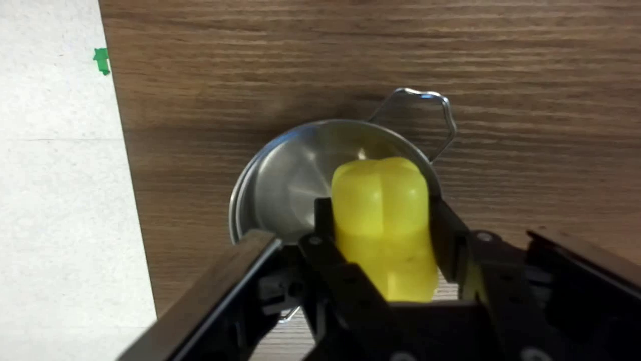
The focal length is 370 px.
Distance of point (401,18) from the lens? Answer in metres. 0.166 metres.
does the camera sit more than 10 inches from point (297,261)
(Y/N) N.
